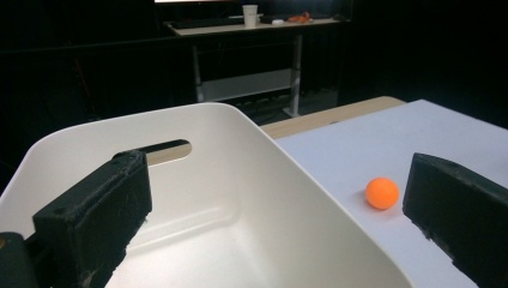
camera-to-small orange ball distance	0.329 m
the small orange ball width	0.039 m
